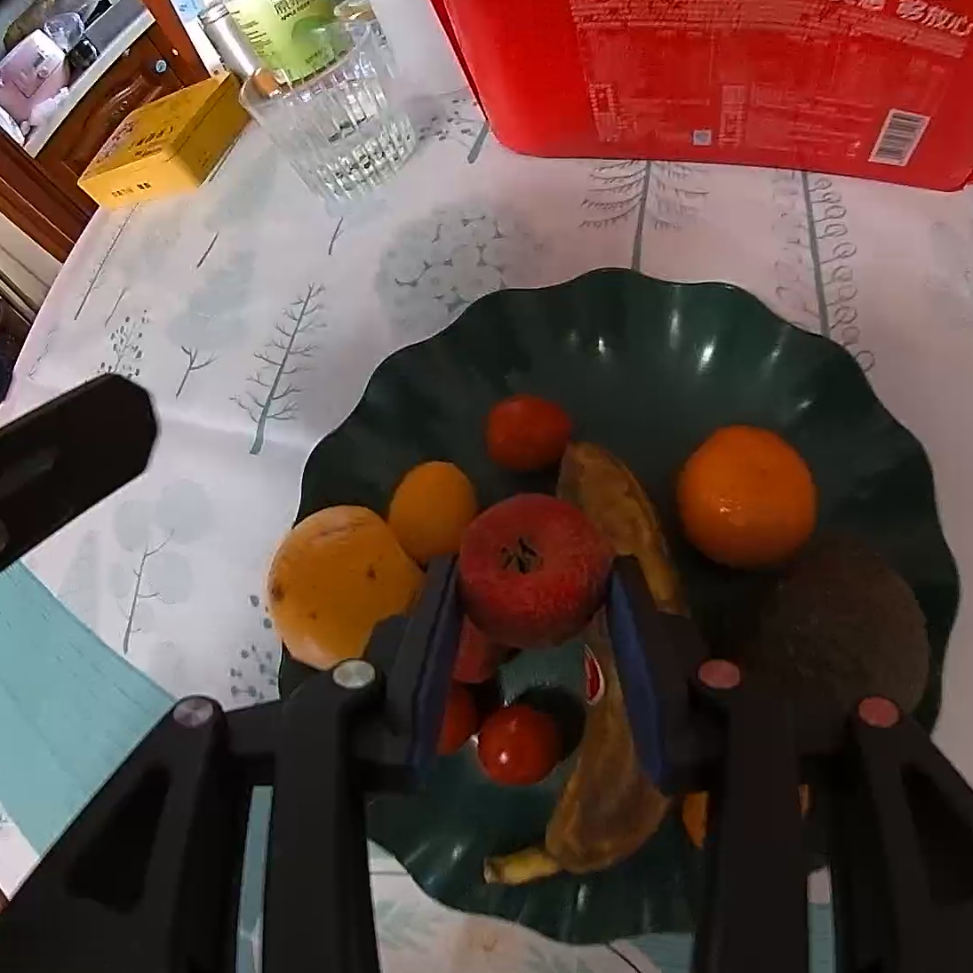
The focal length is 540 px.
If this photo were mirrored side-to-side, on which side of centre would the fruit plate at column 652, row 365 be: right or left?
Left.

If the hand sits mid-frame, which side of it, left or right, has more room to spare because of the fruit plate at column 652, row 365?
Left.

